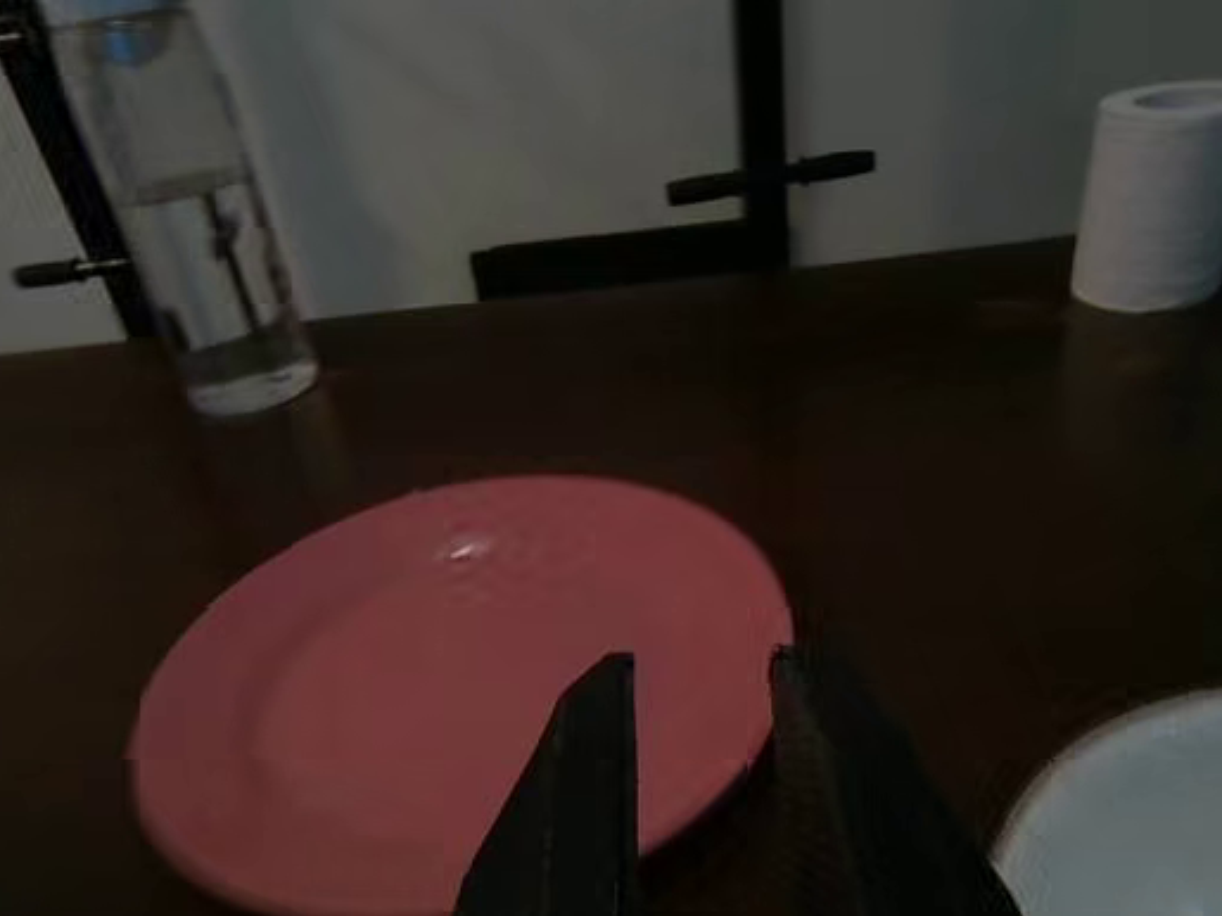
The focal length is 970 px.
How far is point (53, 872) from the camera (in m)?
0.27
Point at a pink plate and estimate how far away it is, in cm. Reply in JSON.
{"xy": [340, 729], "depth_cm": 29.8}
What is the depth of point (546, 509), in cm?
36.8
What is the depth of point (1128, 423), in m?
0.40
